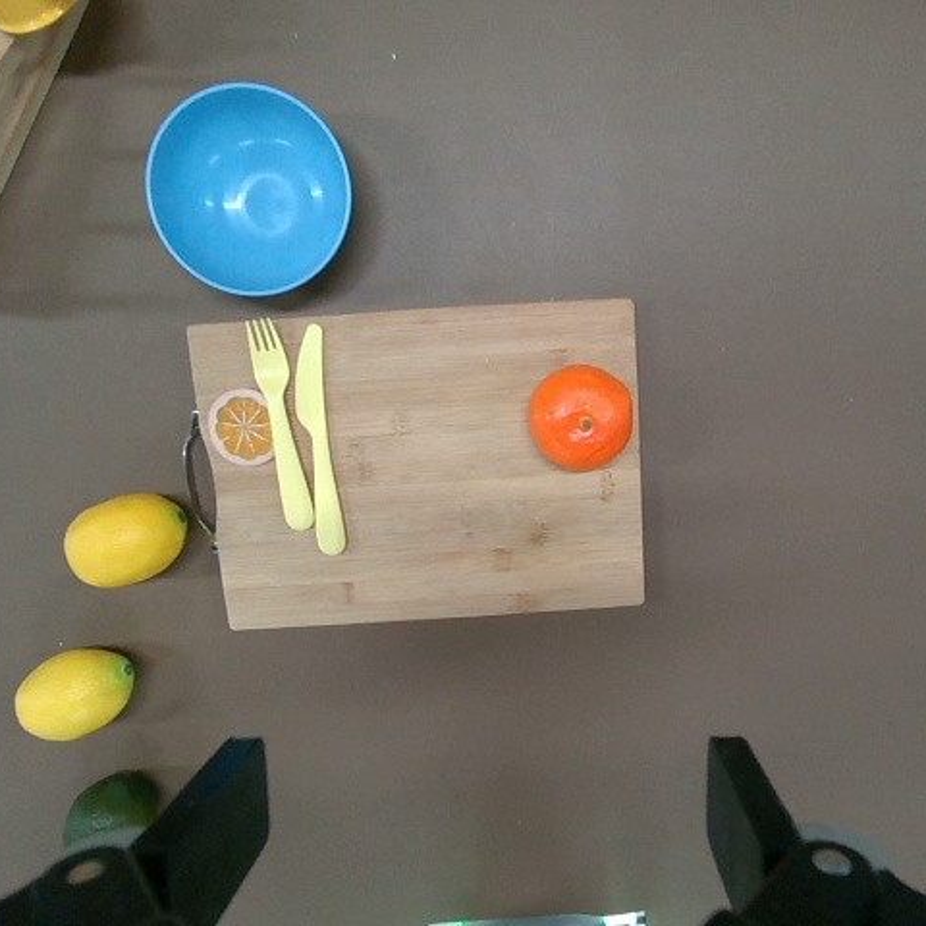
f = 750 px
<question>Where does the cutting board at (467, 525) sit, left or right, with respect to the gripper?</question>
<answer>Left</answer>
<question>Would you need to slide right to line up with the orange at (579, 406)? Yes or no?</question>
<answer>Yes</answer>
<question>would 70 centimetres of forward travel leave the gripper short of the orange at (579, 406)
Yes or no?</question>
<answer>No</answer>
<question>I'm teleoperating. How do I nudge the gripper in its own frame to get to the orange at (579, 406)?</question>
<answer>Right: 3.9 centimetres, then up: 7.6 centimetres, then forward: 35.0 centimetres</answer>
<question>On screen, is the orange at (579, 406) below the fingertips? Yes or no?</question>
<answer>No</answer>
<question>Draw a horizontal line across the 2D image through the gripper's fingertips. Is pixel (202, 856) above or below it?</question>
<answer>Below</answer>
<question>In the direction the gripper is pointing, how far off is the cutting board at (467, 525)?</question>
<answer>41.0 centimetres</answer>
